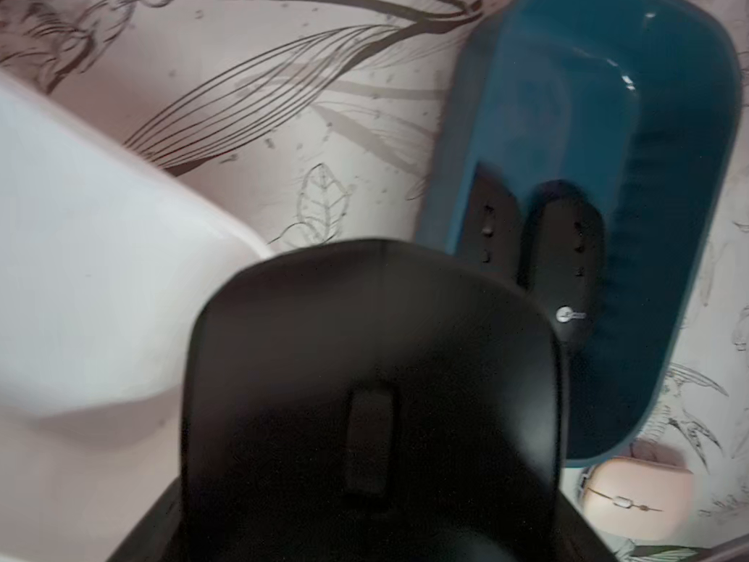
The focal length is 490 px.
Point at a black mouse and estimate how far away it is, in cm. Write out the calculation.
Location: (374, 377)
Edges: (182, 456), (563, 456)
Size in pixels = 563 - 182 = 381 px
True size ≈ 5.8 cm
Distance = focal length * true size / size in pixels = 490 * 5.8 / 381 = 7.5 cm
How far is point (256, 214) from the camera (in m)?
0.27
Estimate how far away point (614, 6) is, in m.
0.26
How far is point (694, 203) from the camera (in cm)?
29.3
